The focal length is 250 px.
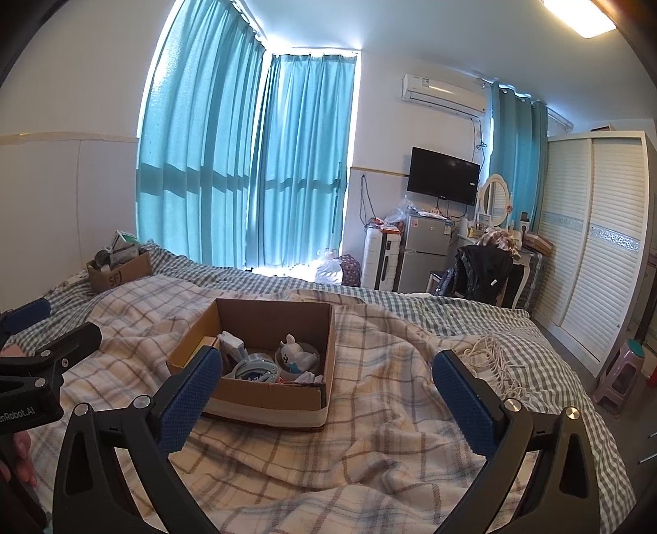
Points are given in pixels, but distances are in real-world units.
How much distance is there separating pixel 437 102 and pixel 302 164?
1.50 metres

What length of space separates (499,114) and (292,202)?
96.77 inches

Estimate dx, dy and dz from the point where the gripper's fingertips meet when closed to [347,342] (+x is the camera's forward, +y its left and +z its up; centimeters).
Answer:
(36.9, -3.8, -9.8)

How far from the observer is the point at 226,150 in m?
1.65

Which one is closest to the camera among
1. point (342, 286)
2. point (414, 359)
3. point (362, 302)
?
point (414, 359)

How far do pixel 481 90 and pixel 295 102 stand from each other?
2.02 meters

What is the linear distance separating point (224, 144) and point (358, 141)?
1236 millimetres

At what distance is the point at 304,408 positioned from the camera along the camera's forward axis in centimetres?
27.9

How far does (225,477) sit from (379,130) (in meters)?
2.55

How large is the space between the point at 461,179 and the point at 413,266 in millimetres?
1024

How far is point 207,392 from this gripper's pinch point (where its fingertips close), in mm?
67

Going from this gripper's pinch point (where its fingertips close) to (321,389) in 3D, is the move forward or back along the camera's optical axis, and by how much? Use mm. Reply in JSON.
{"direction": "forward", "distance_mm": 139}

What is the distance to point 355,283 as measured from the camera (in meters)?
2.31

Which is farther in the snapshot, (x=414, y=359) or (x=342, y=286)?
(x=342, y=286)

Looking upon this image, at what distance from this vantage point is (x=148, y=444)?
4.3 cm

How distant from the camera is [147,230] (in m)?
1.02

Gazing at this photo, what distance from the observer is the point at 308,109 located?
2149 mm

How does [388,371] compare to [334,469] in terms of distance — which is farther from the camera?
[388,371]

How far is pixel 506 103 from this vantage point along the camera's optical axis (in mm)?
1728

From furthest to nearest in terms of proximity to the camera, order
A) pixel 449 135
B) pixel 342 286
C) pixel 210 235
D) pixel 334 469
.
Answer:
pixel 449 135, pixel 210 235, pixel 342 286, pixel 334 469

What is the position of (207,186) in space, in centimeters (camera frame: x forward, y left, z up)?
(153.2, 83.7, 61.9)

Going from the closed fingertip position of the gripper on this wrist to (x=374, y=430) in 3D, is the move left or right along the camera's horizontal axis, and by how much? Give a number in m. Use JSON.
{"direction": "right", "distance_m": 0.058}

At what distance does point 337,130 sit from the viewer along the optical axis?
222.7cm

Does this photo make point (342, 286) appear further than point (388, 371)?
Yes

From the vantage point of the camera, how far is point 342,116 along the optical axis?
2170mm

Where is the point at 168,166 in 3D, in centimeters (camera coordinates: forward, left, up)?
(108.5, 86.7, 59.7)

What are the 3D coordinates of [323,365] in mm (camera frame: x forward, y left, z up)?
(437, 9, -161)
